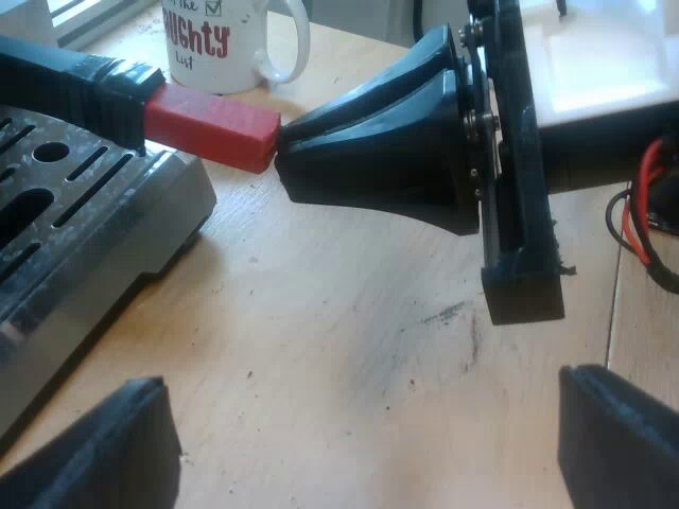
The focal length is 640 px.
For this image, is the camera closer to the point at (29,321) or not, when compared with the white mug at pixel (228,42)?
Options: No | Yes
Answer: Yes
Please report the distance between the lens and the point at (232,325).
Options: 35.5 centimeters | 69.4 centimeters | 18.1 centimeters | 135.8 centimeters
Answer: 35.5 centimeters
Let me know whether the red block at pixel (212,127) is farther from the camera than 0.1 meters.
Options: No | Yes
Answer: Yes
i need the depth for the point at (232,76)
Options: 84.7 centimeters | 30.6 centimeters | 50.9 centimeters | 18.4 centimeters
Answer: 50.9 centimeters
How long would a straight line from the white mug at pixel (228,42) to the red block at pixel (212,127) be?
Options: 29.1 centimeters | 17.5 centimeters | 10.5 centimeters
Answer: 29.1 centimeters
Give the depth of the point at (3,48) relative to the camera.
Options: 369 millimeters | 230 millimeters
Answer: 230 millimeters
